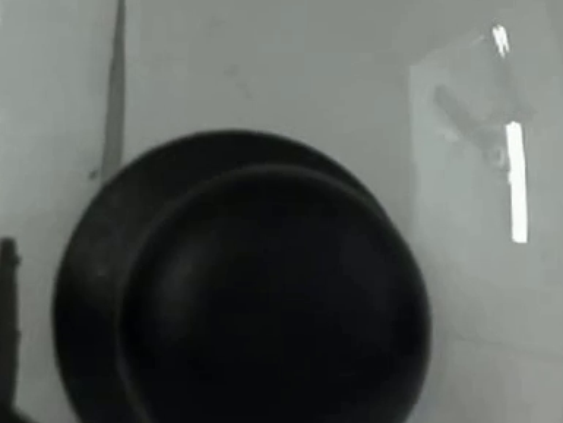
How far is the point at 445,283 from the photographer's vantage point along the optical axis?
22.1 cm

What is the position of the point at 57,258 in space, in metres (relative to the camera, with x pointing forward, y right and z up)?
(0.197, -0.042, -0.009)

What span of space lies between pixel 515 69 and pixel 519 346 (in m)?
0.06

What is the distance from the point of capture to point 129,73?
7.95 inches

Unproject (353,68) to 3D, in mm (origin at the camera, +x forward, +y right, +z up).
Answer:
(216, 14, 28)

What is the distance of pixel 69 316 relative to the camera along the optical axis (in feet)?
0.56

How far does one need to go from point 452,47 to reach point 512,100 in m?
0.02

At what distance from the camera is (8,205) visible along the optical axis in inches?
7.65

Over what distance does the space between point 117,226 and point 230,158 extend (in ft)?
0.07

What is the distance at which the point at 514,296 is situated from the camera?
0.23 metres

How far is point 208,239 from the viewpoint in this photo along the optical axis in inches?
6.27

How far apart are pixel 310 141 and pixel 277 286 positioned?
0.06 m

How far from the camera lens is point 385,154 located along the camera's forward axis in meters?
0.22

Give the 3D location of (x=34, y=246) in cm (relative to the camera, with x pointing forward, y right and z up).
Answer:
(19.6, -4.6, -0.7)

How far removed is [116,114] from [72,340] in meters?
0.05

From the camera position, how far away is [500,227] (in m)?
0.23

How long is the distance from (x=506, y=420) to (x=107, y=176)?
93 mm

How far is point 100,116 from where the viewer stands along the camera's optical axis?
20.0 centimetres
